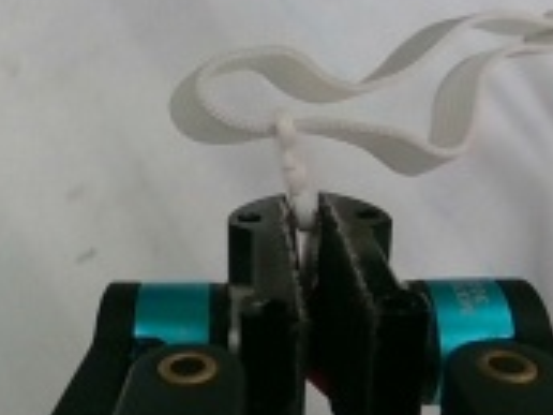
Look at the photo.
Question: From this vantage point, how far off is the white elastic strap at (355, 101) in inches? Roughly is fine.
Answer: 7 in

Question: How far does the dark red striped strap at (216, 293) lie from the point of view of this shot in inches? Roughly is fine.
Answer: no dark red striped strap visible

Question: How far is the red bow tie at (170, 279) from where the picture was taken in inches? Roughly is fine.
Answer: not in the image

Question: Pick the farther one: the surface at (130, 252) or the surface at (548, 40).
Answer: the surface at (548, 40)

